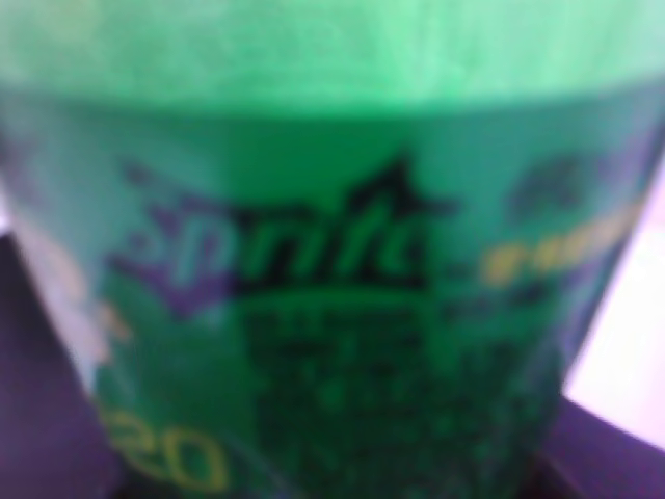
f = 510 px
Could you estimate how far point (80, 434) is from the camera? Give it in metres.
0.069 metres
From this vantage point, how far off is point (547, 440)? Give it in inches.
2.6 inches
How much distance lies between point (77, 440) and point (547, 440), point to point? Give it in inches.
2.4 inches
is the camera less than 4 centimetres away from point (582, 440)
nope
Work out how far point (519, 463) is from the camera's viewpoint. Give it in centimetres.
6.3 centimetres
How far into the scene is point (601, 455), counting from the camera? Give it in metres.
0.063 metres
